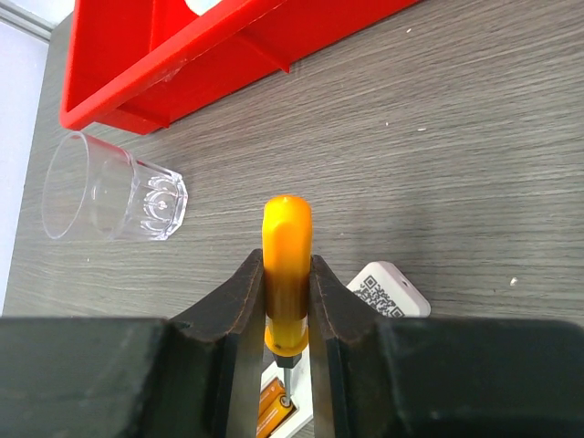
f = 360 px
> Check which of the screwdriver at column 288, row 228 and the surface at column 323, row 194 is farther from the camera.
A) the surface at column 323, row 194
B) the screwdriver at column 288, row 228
A
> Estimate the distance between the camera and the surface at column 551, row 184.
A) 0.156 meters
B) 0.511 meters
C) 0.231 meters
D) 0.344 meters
A
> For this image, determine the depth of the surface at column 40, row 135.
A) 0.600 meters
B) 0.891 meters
A
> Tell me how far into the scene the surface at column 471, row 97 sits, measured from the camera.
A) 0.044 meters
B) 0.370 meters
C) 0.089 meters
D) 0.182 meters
D
